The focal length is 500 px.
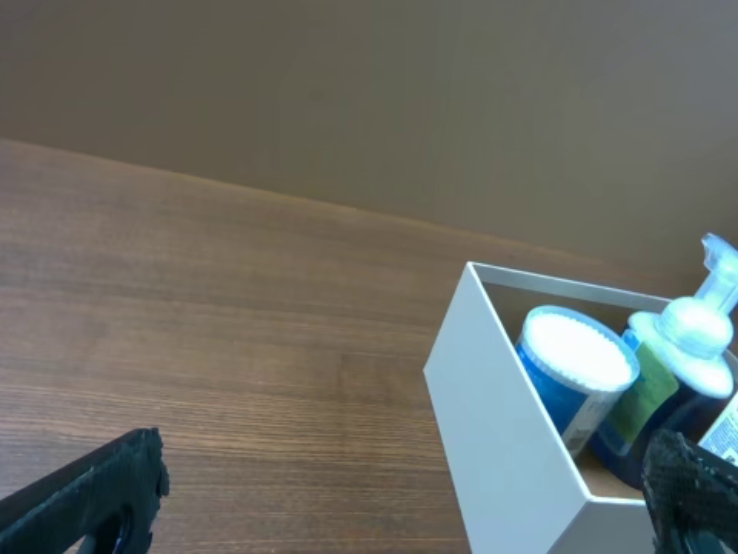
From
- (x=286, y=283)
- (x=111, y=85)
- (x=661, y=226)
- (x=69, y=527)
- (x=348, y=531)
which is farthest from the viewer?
(x=661, y=226)

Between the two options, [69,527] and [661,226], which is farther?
[661,226]

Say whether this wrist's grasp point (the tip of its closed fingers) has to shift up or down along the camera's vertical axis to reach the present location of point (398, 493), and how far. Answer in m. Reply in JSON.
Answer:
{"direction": "down", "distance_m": 0.094}

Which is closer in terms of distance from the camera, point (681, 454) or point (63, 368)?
point (681, 454)

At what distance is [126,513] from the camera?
8.7 centimetres

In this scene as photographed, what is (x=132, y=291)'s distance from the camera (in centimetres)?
39.3

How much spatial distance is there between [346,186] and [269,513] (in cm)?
42.1

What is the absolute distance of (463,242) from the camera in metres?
0.627

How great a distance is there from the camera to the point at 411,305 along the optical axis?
1.553 feet

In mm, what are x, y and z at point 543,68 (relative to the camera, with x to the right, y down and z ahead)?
(200, -238, 555)

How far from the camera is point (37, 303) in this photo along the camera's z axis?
14.06 inches

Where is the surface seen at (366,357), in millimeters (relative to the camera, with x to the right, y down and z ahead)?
(-1, 63, 392)

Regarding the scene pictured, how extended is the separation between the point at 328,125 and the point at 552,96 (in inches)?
10.46

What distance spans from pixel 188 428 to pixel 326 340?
129 mm

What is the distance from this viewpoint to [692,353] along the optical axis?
301mm

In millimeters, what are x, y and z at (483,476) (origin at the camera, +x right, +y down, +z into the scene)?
(64, 110, 271)

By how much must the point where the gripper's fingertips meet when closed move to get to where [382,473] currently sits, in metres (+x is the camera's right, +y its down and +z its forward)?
(0.002, 0.085, 0.209)

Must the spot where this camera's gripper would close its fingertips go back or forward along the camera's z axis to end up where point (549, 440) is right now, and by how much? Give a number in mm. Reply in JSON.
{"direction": "forward", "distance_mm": 122}

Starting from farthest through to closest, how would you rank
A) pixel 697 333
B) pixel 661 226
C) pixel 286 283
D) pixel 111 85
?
pixel 661 226, pixel 111 85, pixel 286 283, pixel 697 333

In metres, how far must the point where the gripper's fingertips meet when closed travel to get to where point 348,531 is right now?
0.201

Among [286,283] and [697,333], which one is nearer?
[697,333]

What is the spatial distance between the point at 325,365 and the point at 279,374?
0.036 meters

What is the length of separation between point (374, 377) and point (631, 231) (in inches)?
19.82

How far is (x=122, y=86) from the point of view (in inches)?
21.06

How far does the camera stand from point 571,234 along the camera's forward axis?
26.77 inches

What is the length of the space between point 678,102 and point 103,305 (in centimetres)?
65.8

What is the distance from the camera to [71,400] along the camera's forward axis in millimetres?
297
